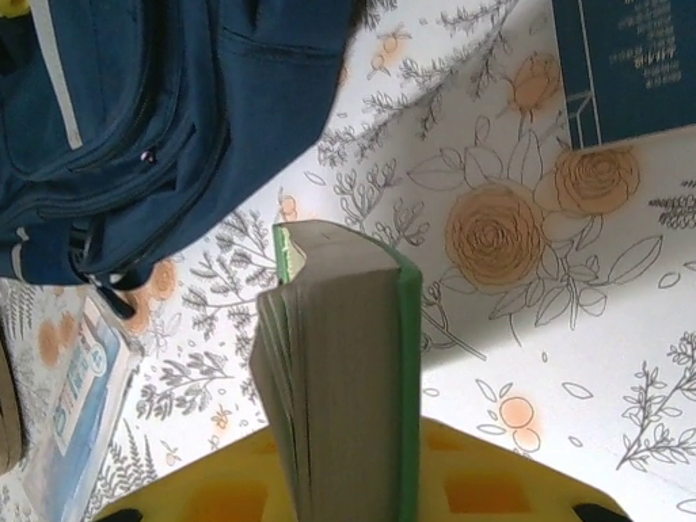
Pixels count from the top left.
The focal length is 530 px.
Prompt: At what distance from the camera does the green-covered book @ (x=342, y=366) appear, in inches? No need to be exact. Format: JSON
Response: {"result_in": 2}

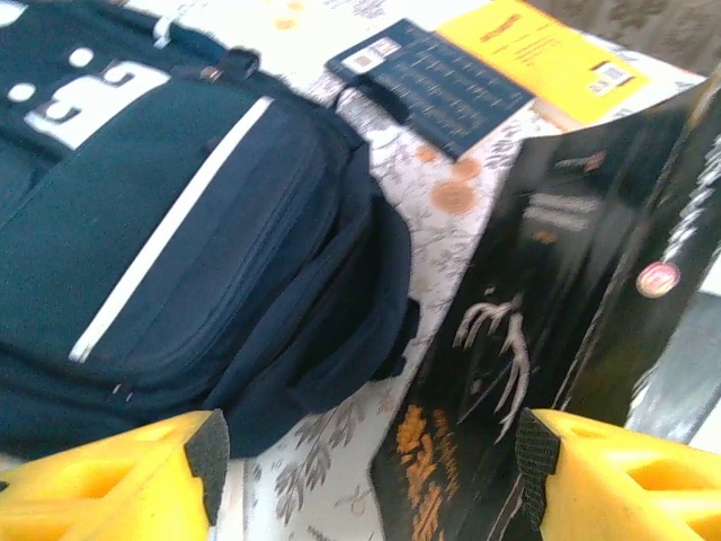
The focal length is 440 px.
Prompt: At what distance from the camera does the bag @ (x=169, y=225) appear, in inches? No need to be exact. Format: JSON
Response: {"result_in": 11}

